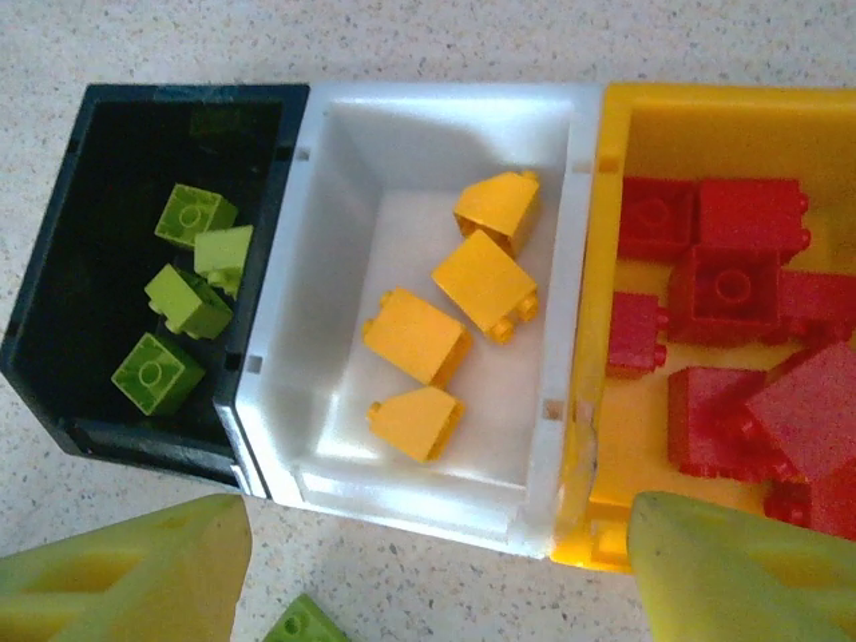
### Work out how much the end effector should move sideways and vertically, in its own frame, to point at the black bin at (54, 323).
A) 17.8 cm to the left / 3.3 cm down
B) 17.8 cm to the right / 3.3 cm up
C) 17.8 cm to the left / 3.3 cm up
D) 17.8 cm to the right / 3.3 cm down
A) 17.8 cm to the left / 3.3 cm down

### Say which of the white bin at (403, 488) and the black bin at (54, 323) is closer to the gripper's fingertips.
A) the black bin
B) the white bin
B) the white bin

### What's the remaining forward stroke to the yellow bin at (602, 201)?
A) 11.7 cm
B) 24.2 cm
A) 11.7 cm

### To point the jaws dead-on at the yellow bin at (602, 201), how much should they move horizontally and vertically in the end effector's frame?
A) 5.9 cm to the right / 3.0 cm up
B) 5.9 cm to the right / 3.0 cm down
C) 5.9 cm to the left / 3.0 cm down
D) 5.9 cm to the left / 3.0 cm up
A) 5.9 cm to the right / 3.0 cm up

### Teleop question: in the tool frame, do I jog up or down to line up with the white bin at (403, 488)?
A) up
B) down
B) down

